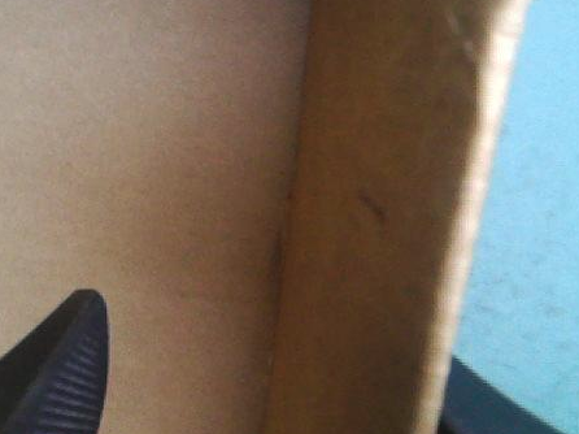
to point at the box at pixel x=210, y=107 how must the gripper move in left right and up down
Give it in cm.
left: 0.5, up: 2.5

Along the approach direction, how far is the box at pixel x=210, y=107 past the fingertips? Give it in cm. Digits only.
7.5

